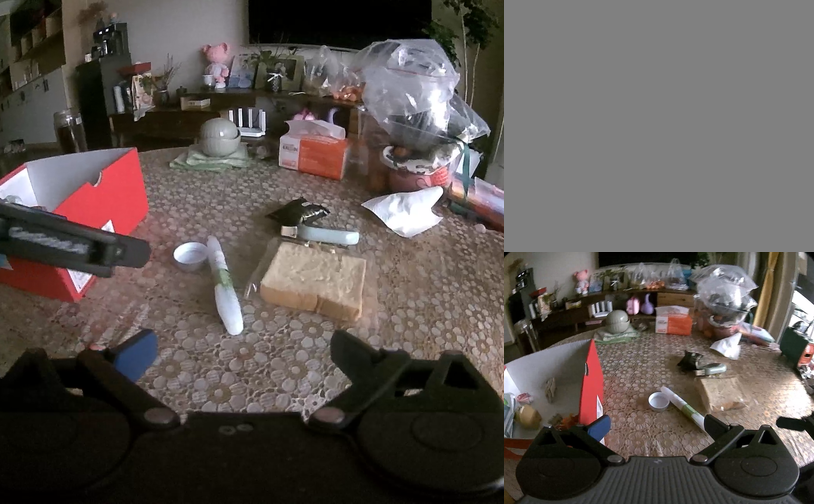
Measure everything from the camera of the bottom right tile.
Input: Checking: how far is the bagged bread at [721, 393] from my camera right now?
Output: About 28.5 cm.
Input: Compare the depth of the spot at pixel [675, 427] and the spot at pixel [586, 414]; which is closer to the camera?
Output: The spot at pixel [586, 414].
Input: What is the depth value of the spot at pixel [724, 301]?
Output: About 38.9 cm.
Input: Is the spot at pixel [716, 299] out past 70 cm from the camera?
Output: No.
Input: Camera distance of the spot at pixel [706, 358]?
Output: About 41.8 cm.
